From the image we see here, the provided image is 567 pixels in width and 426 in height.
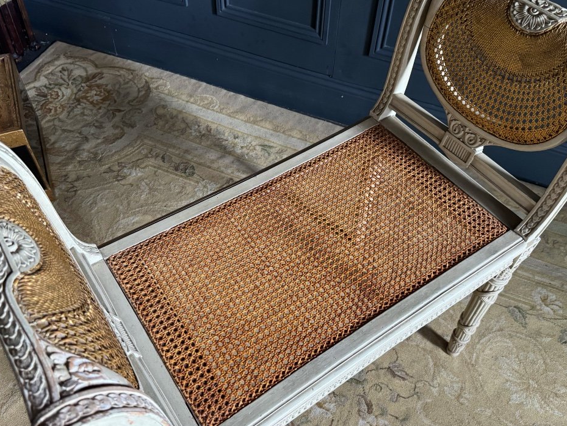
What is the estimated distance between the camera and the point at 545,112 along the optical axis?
0.92 meters

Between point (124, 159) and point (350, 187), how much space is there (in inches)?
38.7

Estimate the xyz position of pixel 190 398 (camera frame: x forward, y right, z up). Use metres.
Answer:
(0.77, -0.14, -0.28)

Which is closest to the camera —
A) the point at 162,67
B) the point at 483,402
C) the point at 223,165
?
the point at 483,402

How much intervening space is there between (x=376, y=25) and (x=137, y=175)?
91cm

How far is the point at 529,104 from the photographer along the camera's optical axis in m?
0.94

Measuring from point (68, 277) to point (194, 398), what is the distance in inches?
10.7

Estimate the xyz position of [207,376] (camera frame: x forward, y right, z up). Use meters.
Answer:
(0.80, -0.12, -0.26)

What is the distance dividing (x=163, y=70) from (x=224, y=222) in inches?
50.3

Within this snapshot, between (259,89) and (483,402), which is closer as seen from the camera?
(483,402)

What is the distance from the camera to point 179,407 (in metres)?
0.76

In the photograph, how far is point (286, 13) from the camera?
169 cm

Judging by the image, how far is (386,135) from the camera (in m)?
1.15

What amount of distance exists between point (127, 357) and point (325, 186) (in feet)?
1.76

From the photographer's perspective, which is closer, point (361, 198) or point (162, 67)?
point (361, 198)

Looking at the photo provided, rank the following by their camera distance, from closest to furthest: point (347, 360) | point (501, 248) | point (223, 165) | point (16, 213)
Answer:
point (16, 213) → point (347, 360) → point (501, 248) → point (223, 165)

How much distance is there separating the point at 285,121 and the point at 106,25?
2.71 ft

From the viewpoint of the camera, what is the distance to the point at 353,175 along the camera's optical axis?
1.08 meters

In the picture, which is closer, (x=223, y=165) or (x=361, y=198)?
(x=361, y=198)

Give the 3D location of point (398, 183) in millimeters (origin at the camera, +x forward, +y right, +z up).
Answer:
(1068, 241, 63)

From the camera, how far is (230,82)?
1.98 metres

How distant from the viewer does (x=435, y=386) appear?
1256 millimetres

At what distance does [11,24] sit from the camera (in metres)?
2.01
